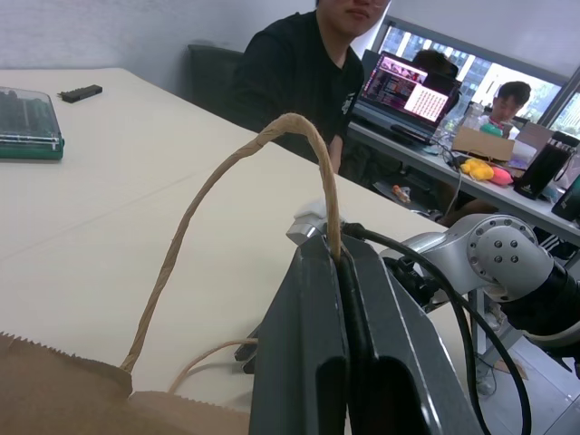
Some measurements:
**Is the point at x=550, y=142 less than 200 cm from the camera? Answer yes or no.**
yes

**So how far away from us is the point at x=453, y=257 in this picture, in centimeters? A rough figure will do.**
It's roughly 29 cm from the lens.

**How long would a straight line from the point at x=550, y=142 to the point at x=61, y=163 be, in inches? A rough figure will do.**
They're about 51 in apart.

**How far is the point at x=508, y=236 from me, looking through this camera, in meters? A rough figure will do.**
Around 0.29 m.

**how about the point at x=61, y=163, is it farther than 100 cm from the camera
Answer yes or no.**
no

